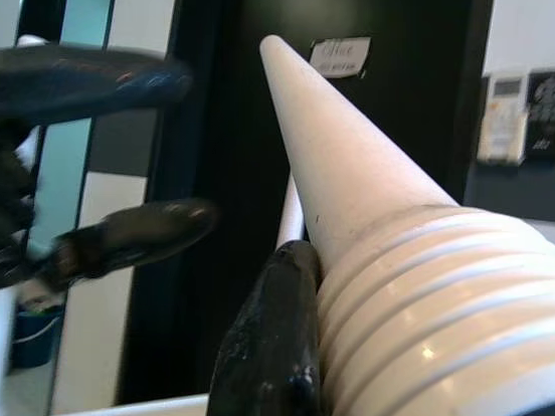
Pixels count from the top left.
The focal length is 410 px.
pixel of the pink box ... Not in the image.
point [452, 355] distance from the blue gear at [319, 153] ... Not in the image.
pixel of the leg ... [393, 245]
